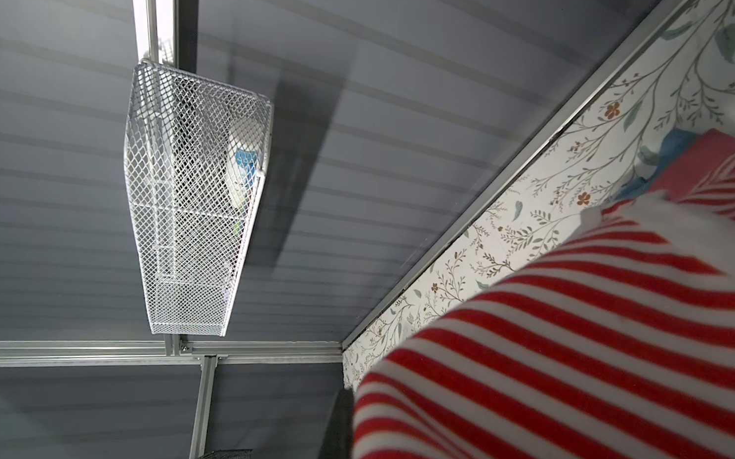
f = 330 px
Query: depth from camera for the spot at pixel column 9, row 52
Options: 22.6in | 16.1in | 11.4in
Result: 11.4in
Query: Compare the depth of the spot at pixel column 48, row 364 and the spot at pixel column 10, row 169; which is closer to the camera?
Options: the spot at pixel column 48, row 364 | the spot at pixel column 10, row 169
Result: the spot at pixel column 10, row 169
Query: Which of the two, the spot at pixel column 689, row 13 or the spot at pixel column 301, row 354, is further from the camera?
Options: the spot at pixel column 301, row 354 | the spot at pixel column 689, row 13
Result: the spot at pixel column 301, row 354
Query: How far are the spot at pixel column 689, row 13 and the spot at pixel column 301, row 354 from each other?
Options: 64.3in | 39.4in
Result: 39.4in
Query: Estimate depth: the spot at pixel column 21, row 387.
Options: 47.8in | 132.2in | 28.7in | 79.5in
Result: 28.7in
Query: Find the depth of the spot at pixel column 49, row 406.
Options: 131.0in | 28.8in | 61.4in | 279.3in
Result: 28.8in
